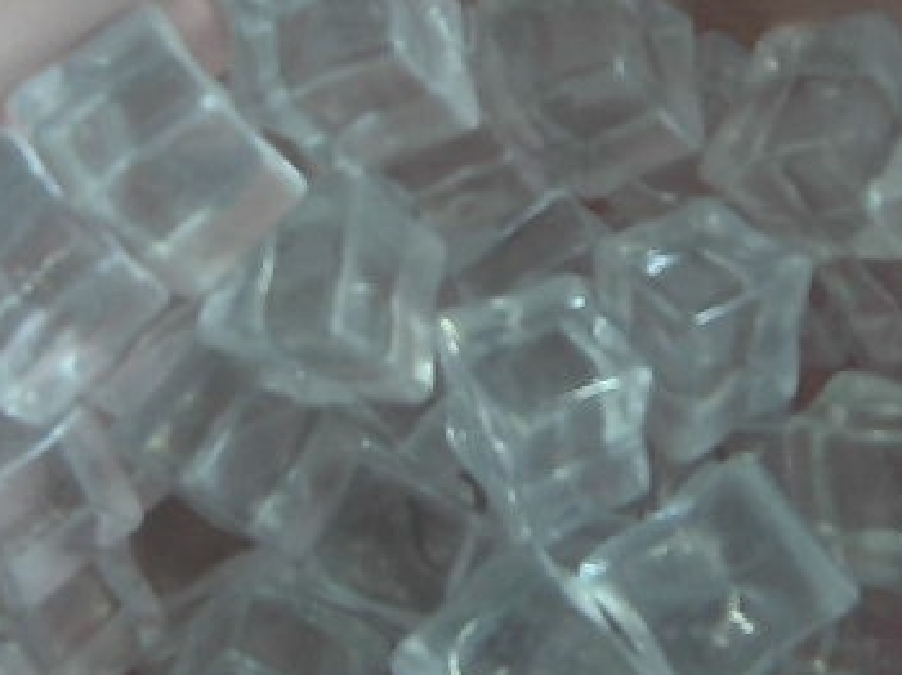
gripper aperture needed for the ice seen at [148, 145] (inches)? 0.8 in
